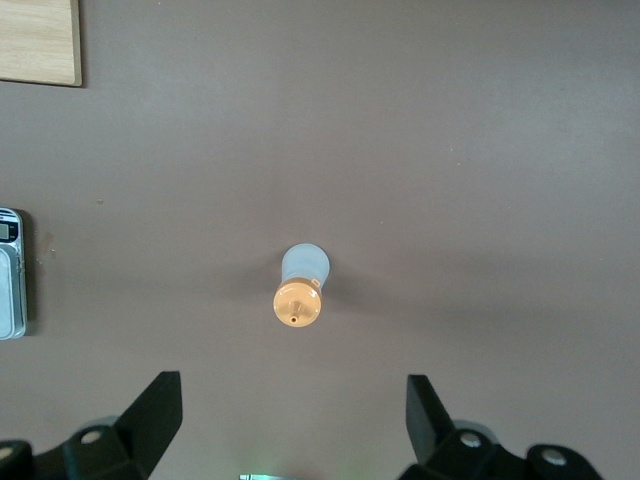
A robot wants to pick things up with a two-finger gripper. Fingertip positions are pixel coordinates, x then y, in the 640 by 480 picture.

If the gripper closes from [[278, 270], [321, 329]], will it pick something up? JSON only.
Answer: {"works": true}

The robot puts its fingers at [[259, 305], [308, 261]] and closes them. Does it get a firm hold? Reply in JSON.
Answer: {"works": false, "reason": "slips"}

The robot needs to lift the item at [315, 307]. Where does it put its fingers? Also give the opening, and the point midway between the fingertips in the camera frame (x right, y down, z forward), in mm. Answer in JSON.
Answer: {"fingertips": [[266, 309], [330, 294]], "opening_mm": 75, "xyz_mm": [-27, 67, 434]}

